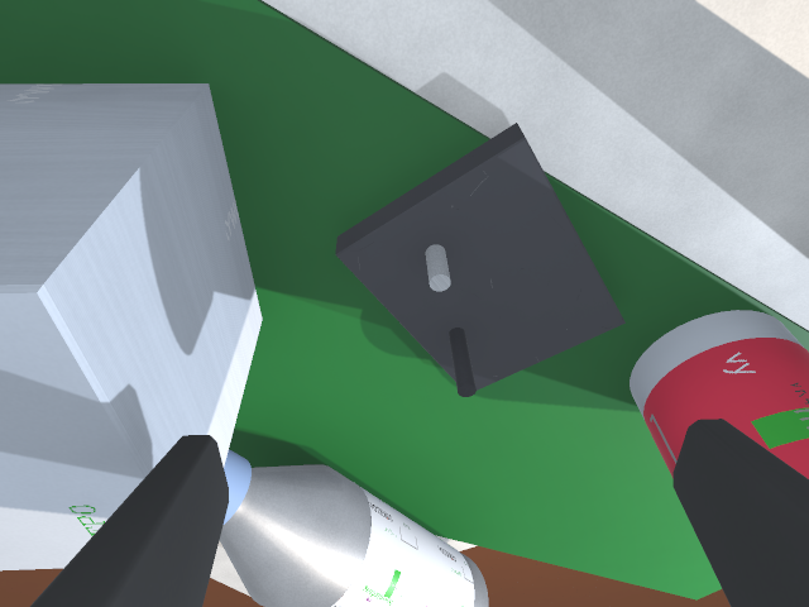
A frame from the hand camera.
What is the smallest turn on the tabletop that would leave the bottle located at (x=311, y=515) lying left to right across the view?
approximately 54 deg
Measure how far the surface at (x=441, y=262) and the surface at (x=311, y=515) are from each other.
approximately 12.2 centimetres
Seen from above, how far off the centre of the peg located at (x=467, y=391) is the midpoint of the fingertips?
approximately 4.2 centimetres
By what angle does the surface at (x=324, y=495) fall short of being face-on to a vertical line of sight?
approximately 83 deg
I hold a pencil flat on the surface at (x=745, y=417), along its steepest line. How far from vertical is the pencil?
approximately 0 deg
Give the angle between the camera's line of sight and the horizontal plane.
approximately 50 deg
